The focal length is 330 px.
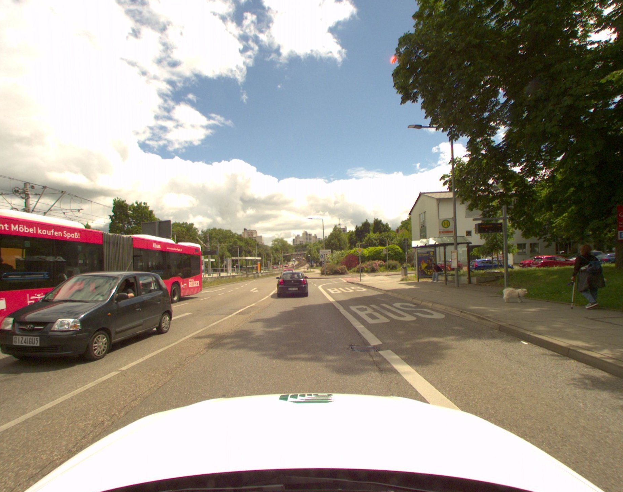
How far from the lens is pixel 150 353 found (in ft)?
19.7

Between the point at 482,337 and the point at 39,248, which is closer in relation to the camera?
the point at 482,337

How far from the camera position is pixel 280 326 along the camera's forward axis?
8.57 meters

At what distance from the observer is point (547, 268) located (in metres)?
18.3

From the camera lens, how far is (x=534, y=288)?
1245 centimetres

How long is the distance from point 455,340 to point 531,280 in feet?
36.6

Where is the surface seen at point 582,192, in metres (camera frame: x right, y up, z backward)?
(11.50, 2.19, -14.54)

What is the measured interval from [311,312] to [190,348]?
5.50 metres

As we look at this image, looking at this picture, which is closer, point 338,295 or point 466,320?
point 466,320

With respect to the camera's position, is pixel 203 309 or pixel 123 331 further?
pixel 203 309

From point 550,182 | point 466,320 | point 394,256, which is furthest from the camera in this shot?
point 394,256

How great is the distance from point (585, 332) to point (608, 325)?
2.93ft

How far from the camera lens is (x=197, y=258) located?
1814 cm

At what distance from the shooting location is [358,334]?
754 cm

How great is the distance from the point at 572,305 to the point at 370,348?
589 cm

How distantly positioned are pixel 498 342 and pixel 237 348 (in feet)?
15.9

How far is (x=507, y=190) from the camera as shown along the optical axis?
2020cm

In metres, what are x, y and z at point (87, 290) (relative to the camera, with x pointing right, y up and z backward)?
(-4.91, -0.97, -6.99)

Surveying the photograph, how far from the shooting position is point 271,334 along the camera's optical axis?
25.1 ft

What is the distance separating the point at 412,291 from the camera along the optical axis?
14951mm

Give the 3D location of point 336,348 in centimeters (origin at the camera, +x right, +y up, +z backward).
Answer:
(48, -195, -625)

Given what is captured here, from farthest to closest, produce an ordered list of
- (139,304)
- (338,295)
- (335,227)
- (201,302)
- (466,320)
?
(335,227), (338,295), (201,302), (466,320), (139,304)

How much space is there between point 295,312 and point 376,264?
36.0 meters
